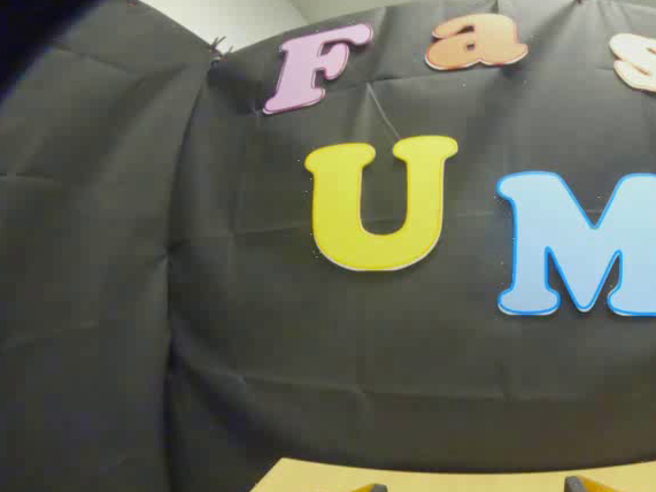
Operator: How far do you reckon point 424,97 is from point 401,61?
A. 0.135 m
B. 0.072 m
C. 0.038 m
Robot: A.
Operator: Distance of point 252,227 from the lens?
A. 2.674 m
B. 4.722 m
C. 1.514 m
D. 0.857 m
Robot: D.
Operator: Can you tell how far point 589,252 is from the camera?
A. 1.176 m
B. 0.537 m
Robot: B.
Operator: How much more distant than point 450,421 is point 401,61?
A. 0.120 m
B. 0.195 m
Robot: A.
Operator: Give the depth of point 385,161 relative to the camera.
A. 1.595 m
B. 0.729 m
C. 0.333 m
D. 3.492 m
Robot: B.
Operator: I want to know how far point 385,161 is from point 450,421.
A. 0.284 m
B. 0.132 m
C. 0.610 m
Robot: C.
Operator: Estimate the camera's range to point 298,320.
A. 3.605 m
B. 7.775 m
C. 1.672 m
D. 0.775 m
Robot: D.
